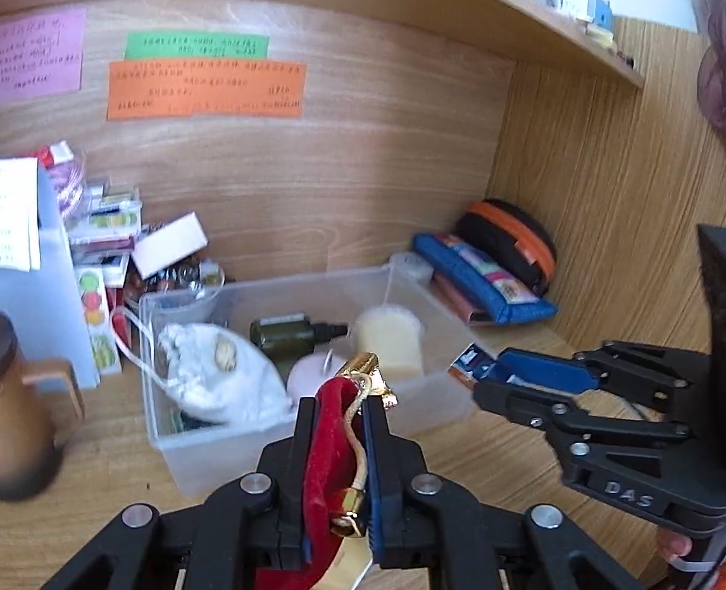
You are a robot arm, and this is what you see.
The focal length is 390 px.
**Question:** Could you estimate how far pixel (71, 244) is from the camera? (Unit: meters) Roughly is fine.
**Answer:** Around 0.24 m.

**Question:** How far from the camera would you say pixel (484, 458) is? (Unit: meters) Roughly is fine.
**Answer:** Around 0.30 m.

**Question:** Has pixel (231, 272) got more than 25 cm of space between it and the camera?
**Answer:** Yep.

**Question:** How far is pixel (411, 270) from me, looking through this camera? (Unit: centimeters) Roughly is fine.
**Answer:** Around 53 cm.

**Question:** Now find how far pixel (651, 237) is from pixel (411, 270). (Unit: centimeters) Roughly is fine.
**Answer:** Around 32 cm.

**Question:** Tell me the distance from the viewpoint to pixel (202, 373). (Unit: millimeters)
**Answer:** Around 253 mm.

